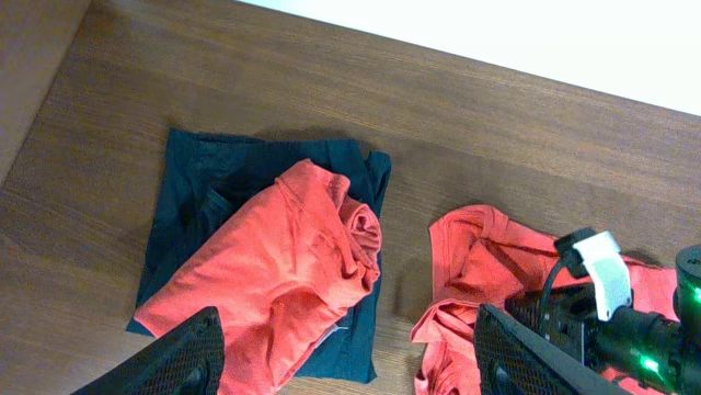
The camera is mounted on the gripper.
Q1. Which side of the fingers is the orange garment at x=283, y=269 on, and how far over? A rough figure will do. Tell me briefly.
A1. Something like 7 cm left.

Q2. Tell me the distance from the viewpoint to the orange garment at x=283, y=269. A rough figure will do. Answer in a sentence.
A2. I'd say 39 cm.

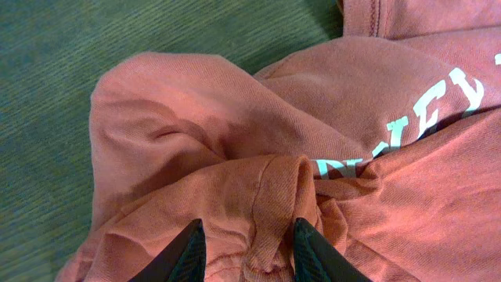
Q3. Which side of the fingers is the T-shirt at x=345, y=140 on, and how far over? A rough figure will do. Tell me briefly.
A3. Something like 4 cm right.

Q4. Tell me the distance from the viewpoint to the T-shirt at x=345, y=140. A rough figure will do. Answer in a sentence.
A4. I'd say 11 cm.

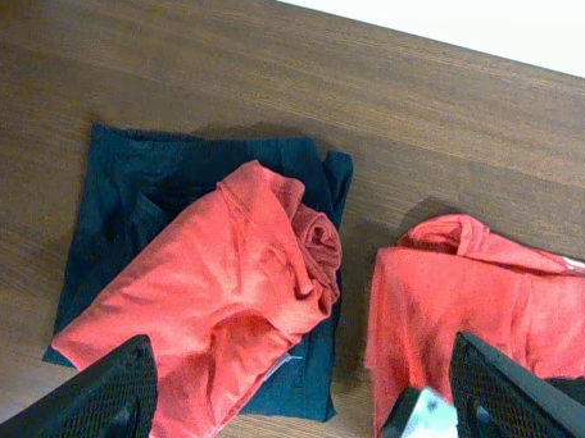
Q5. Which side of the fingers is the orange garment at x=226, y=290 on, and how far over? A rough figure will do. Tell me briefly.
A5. Something like 7 cm left.

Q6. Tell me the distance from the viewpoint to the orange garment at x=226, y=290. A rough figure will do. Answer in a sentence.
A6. I'd say 39 cm.

